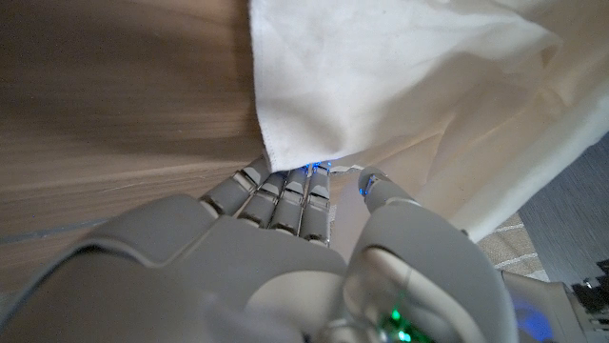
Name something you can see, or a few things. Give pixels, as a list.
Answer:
- cloth (381,67)

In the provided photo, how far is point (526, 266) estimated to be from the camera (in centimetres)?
76.8
